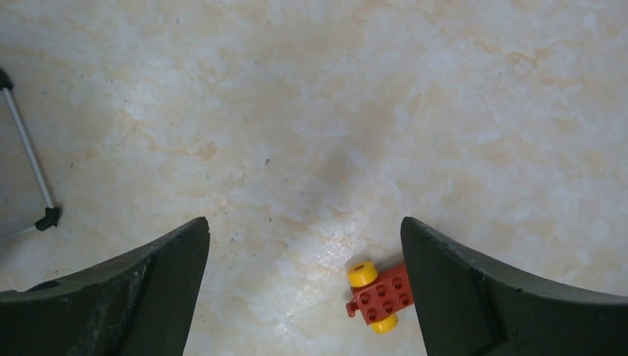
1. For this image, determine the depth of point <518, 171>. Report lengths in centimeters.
31.1
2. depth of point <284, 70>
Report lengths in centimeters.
30.3
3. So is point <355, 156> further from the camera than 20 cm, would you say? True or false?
True
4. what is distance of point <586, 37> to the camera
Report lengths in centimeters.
30.8
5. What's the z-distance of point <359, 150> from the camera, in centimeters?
30.7
